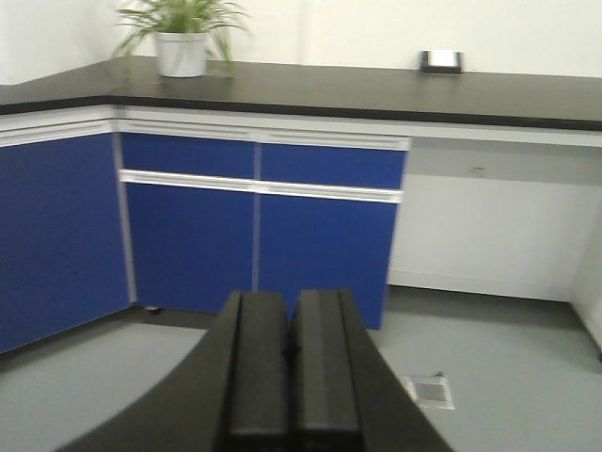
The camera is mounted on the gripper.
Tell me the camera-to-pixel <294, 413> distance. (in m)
0.08
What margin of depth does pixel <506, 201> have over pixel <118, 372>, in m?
0.25
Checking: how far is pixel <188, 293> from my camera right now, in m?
1.44
